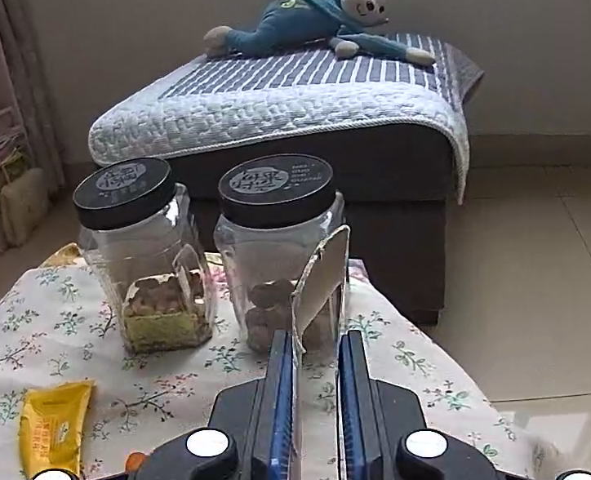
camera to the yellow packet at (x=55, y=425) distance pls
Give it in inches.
15.2
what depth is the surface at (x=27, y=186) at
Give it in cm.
125.5
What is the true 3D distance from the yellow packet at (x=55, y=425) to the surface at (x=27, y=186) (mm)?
1066
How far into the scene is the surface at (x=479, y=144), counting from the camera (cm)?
121.7
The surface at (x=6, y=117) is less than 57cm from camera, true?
no
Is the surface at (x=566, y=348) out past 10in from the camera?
yes
